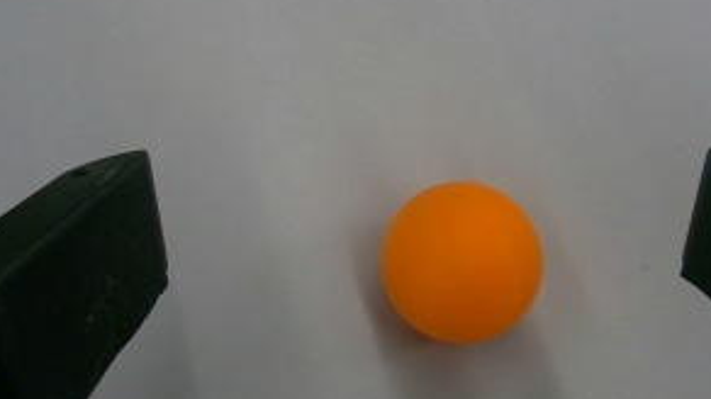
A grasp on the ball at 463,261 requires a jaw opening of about 0.039 meters.
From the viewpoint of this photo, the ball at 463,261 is 0.122 meters away.
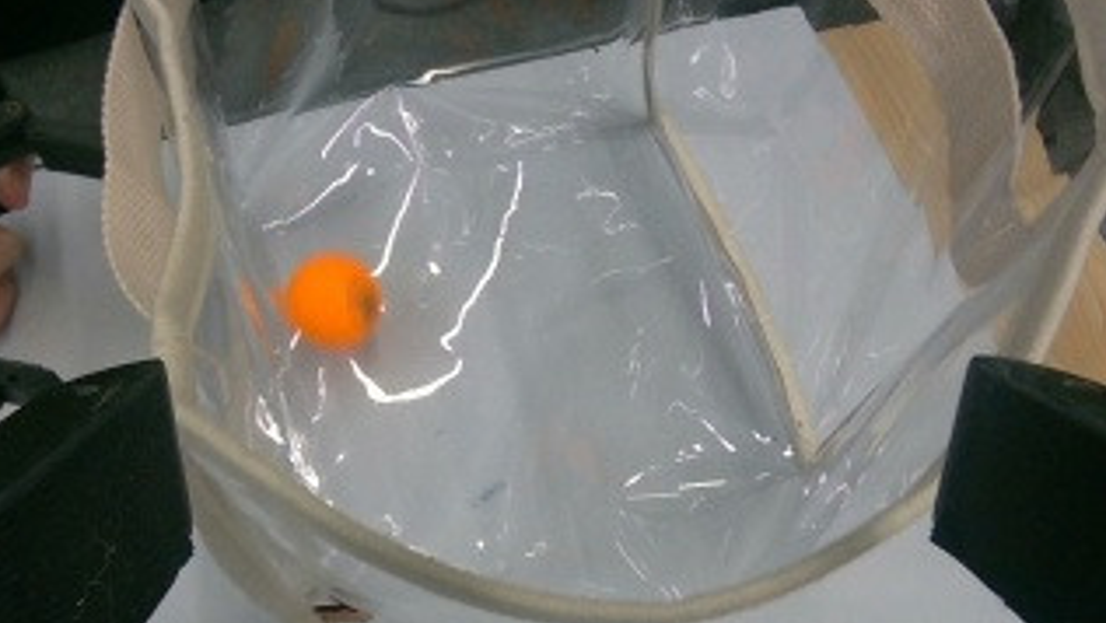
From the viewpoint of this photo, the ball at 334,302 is 0.344 meters away.
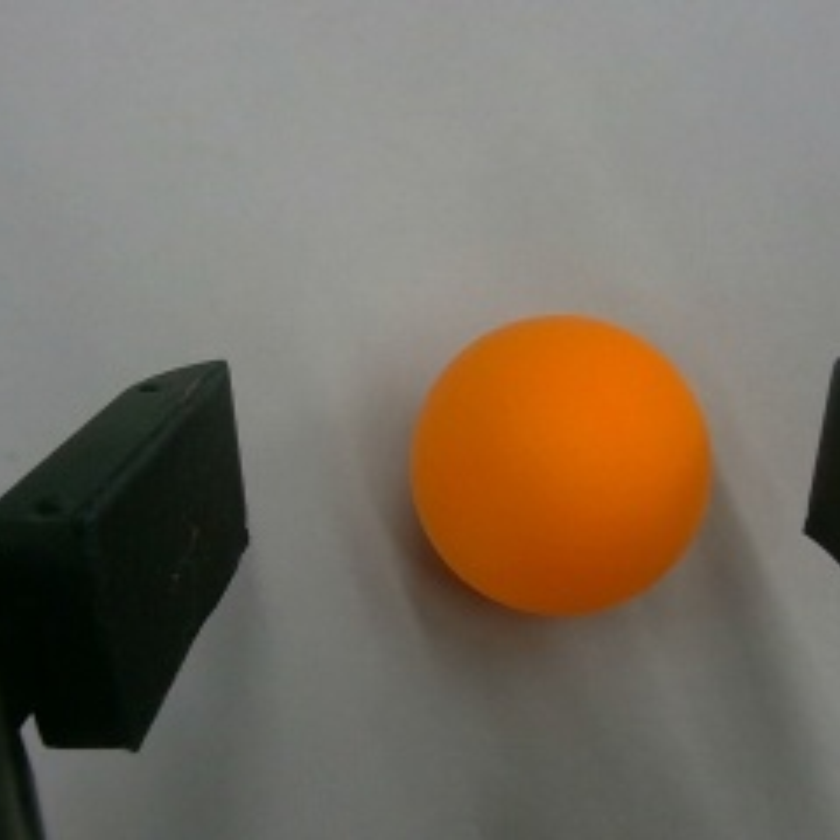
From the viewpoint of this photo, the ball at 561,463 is 0.091 meters away.
